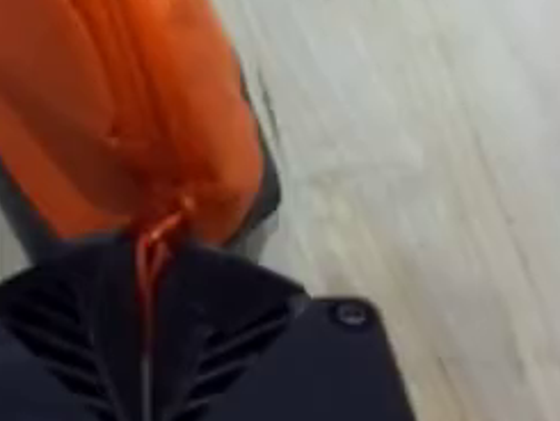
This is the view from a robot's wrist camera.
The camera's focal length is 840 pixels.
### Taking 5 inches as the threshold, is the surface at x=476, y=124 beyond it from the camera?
yes

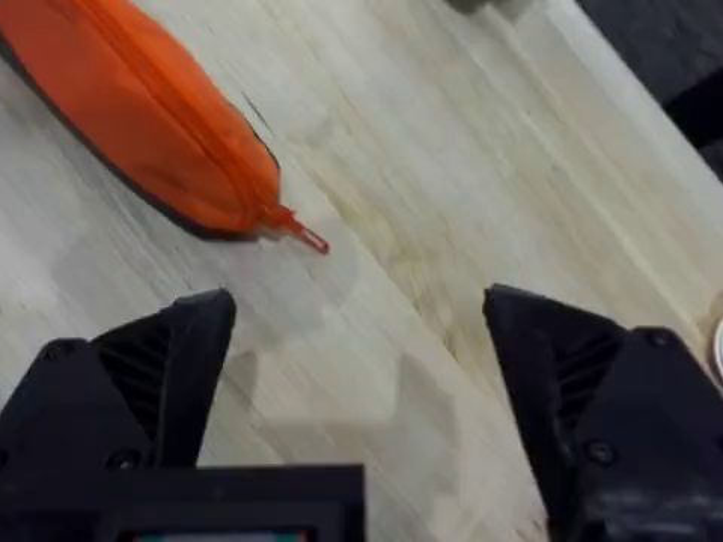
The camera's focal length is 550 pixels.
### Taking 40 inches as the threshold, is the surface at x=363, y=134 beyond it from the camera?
no

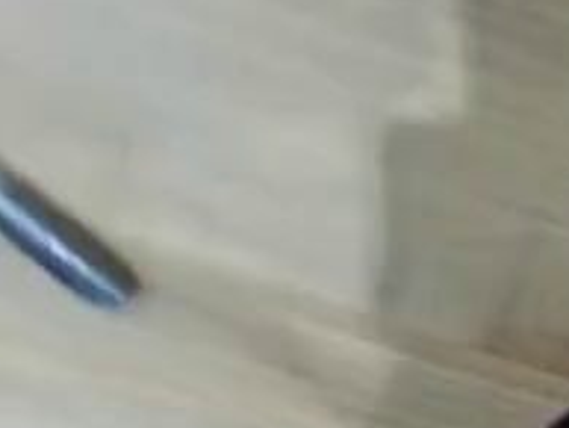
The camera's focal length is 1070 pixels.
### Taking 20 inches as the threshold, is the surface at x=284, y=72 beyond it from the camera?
no

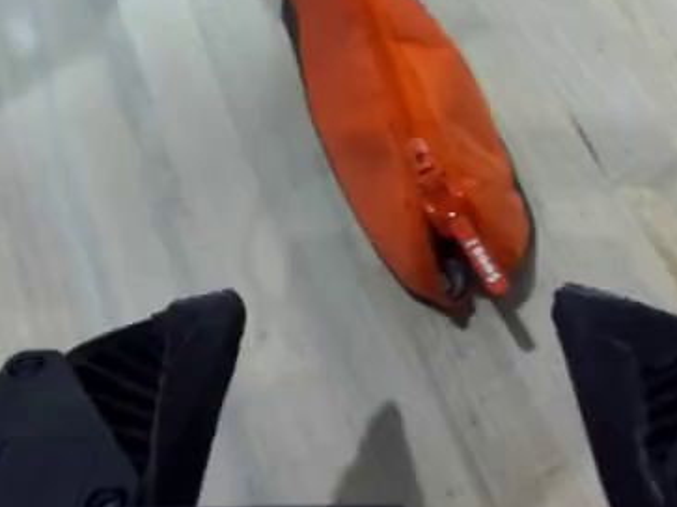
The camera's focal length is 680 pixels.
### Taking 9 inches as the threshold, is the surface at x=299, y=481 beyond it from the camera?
yes

